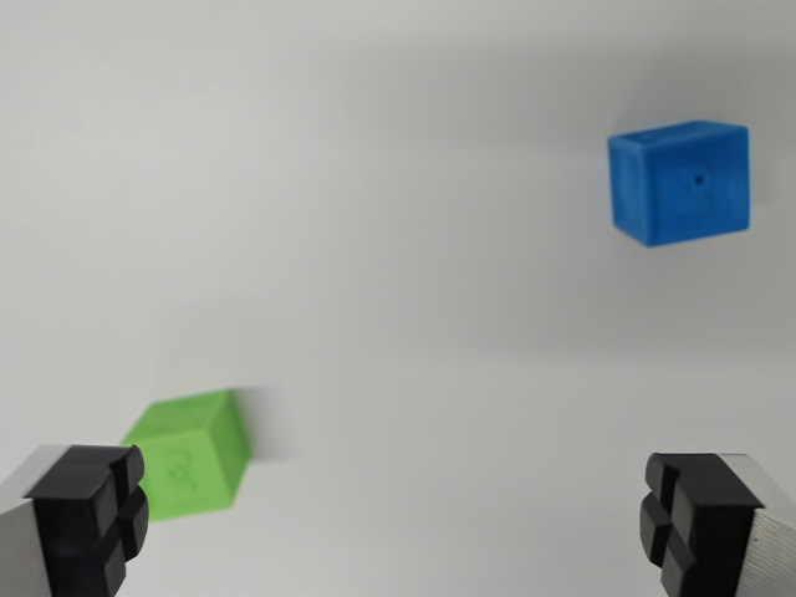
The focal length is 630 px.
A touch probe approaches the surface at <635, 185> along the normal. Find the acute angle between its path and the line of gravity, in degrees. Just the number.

88

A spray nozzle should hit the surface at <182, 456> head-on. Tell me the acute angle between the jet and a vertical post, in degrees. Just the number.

1

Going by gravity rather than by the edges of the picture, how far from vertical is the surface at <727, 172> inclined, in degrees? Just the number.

88

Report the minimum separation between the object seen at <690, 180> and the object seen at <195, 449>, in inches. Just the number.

10

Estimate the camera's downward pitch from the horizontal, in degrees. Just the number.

72

